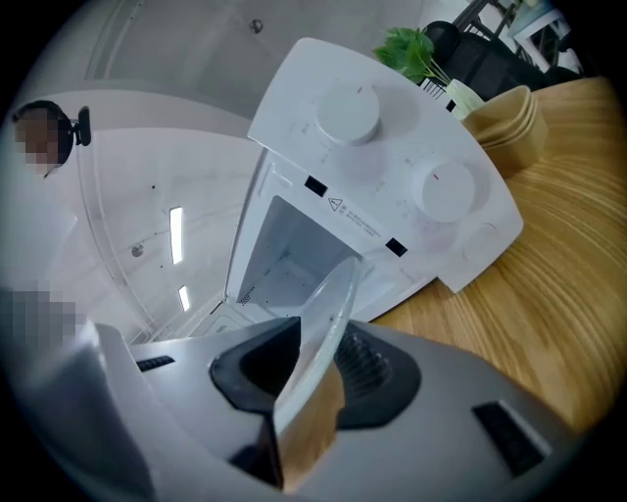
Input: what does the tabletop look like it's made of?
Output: It looks like wood, with a visible striped grain.
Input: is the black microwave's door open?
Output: The microwave is white, not black, and its door is open.
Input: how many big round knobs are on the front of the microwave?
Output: two
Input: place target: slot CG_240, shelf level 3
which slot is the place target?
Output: slot CG_240
Input: Is the gap between the camera and the point at (266,142) smaller than 20 centimetres?
Output: yes
